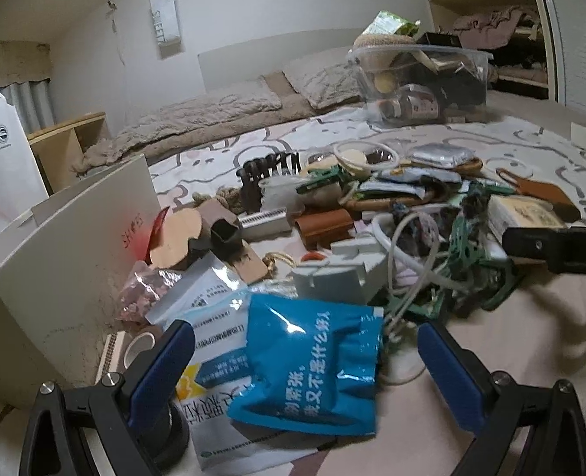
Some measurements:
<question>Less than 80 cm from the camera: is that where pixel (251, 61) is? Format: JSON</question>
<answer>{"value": false}</answer>
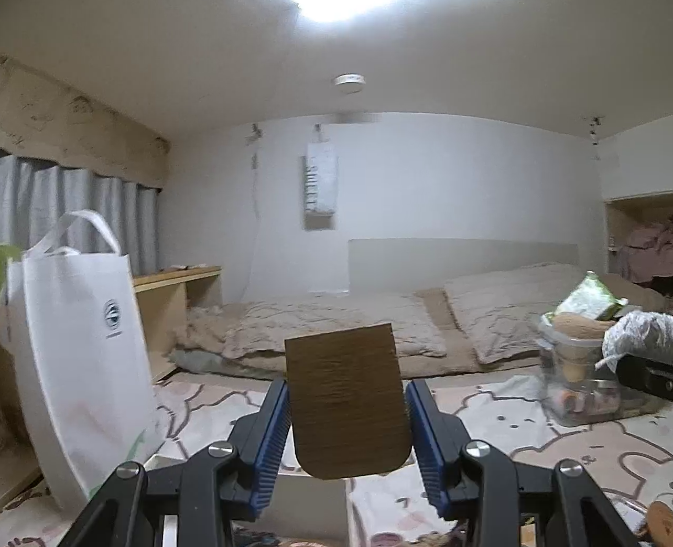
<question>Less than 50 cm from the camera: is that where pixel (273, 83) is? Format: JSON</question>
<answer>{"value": false}</answer>
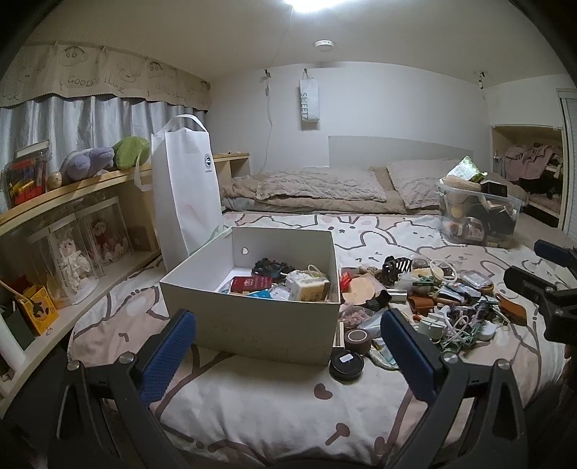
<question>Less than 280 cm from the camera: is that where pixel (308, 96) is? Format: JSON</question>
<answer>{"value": true}</answer>
